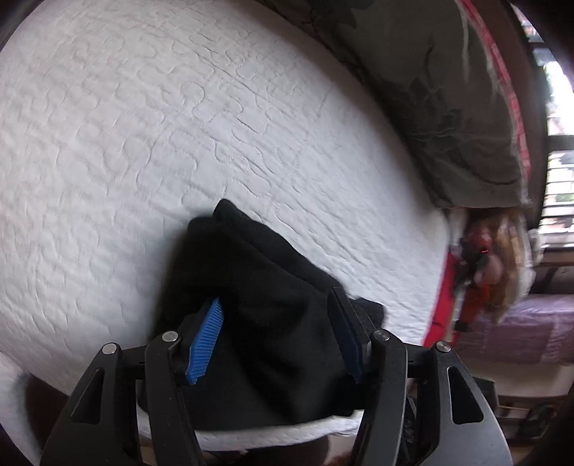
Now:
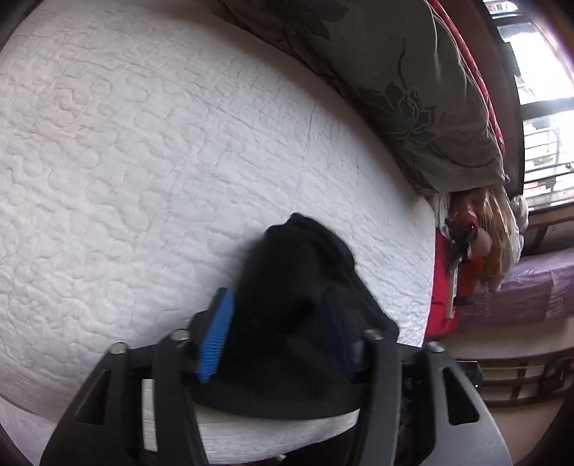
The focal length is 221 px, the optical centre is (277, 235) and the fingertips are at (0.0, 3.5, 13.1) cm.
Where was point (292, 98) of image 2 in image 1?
[308, 75]
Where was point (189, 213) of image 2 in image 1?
[170, 163]
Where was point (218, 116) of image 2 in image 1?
[223, 78]
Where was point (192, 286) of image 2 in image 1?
[156, 237]
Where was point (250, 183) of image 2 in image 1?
[242, 144]
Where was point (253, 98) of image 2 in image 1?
[264, 67]
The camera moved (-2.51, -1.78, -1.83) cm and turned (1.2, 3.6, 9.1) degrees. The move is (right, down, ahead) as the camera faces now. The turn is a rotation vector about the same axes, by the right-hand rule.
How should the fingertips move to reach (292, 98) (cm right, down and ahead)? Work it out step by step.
Same point in image 1: (308, 75)
Lens distortion: too large to triangulate
Estimated depth ≈ 22.8 cm
Right of the camera ≈ 1.9 cm
Down from the camera ≈ -16.5 cm
From the fingertips = (right, down, depth) − fingertips = (1.9, -16.5, 22.8) − (0.0, 3.5, 13.1) = (1.9, -20.0, 9.7) cm
If I closed now, would that point be between the fingertips? no
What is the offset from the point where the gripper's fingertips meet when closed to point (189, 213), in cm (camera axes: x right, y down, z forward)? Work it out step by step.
Same point in image 1: (170, 163)
Lens distortion: too large to triangulate
Estimated depth ≈ 14.4 cm
Right of the camera ≈ -6.1 cm
Down from the camera ≈ -1.5 cm
From the fingertips = (right, down, depth) − fingertips = (-6.1, -1.5, 14.4) − (0.0, 3.5, 13.1) = (-6.1, -5.0, 1.3) cm
If I closed now, would that point be between the fingertips? no
